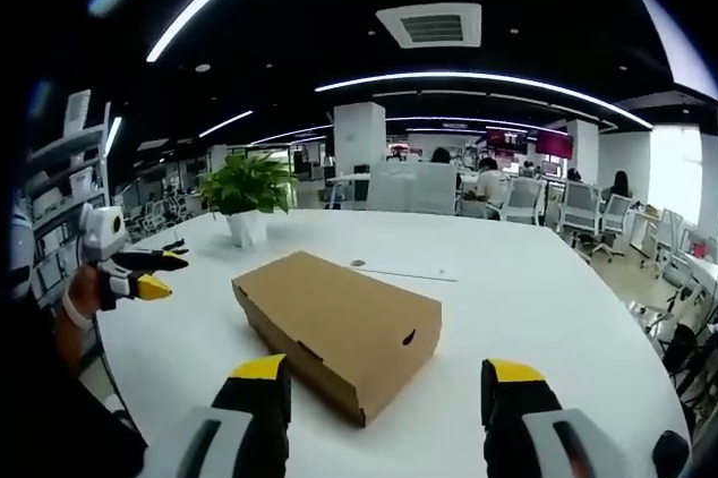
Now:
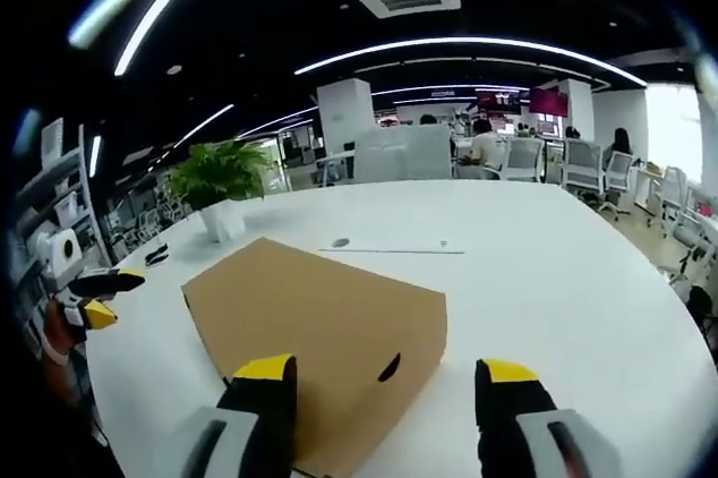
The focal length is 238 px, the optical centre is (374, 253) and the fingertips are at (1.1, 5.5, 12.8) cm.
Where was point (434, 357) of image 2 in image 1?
[431, 345]
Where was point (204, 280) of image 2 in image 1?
[256, 277]
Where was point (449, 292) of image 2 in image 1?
[444, 303]
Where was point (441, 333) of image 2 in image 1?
[437, 327]
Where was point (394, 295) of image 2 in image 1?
[407, 299]
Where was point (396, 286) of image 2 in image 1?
[405, 294]
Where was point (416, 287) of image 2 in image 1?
[420, 295]
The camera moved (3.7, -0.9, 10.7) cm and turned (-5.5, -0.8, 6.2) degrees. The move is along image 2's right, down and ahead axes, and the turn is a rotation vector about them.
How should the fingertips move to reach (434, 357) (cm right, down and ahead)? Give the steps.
In image 1: (431, 345)
Lens distortion: small
With the camera's turn undone = (431, 345) rotated by (5.5, 0.8, -6.2) degrees = (441, 313)
Shift in y = 313 − 357 = -44 px
Pixels from centre = 313 − 253 = 60 px
Depth = (focal length × move down − pixels from centre × move ahead) / shift = (238 × (-0.9) − 60 × 10.7) / (-44) = (-214.2 − 642) / (-44) = -856.2 / (-44) = 19.5 cm
Right of the camera ≈ 5.3 cm
Down from the camera ≈ 9.3 cm
From the fingertips = (right, down, depth) − fingertips = (5.3, 9.3, 19.5) − (1.1, 5.5, 12.8) = (4.2, 3.8, 6.7) cm
Between the fingers? no
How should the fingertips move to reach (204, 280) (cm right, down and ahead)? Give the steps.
In image 1: (256, 277)
Lens distortion: too large to triangulate
Estimated depth ≈ 24.6 cm
Right of the camera ≈ -21.9 cm
Down from the camera ≈ 3.4 cm
From the fingertips = (right, down, depth) − fingertips = (-21.9, 3.4, 24.6) − (1.1, 5.5, 12.8) = (-23.0, -2.1, 11.8) cm
Between the fingers? no
